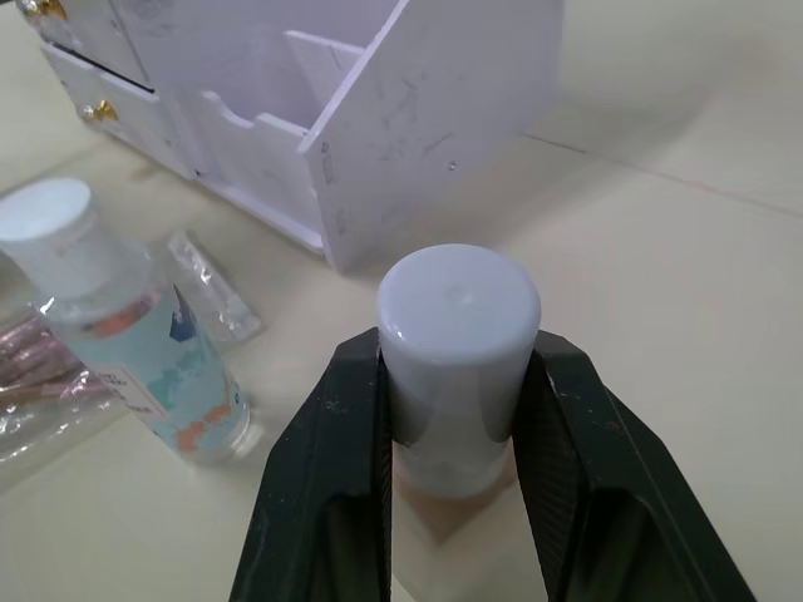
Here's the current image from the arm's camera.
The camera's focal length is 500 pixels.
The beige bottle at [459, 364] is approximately 2.1 centimeters in width.
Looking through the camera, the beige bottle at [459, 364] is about 6.9 centimeters away.
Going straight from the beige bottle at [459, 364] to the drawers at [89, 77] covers 30.7 centimeters.
